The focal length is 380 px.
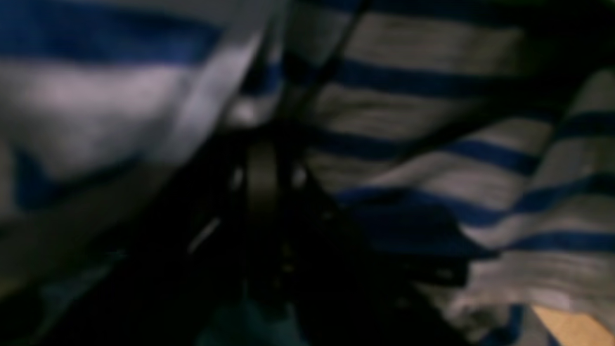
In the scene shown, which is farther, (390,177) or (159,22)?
(390,177)

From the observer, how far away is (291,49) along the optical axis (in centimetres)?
12.2

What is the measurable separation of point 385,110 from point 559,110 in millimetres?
75

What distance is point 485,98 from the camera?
0.491 ft

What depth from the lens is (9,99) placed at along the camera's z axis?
82 millimetres

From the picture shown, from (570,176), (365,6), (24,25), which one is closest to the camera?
(24,25)

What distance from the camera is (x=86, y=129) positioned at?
0.286ft

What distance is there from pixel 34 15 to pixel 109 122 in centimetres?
3.1

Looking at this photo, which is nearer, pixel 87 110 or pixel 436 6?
pixel 87 110

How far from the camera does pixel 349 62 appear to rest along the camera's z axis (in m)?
0.131

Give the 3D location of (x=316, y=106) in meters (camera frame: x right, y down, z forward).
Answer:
(0.002, -0.021, 0.127)

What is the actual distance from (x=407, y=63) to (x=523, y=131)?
0.055 m

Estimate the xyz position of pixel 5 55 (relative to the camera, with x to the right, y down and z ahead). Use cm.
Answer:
(-7.1, -2.8, 8.4)

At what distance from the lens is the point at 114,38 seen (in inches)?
3.68

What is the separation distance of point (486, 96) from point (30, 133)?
147 millimetres

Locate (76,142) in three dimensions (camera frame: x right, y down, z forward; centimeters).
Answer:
(-5.6, -0.7, 8.6)

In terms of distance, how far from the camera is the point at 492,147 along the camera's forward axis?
0.490 ft

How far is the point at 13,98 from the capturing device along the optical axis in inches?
3.25

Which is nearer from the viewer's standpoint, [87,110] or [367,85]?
[87,110]

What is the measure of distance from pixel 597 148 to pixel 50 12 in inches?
7.62

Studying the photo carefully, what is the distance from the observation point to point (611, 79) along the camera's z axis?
0.530 feet

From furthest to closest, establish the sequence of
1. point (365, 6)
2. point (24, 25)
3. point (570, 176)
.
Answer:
point (570, 176) > point (365, 6) > point (24, 25)

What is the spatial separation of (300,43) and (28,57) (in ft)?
0.246
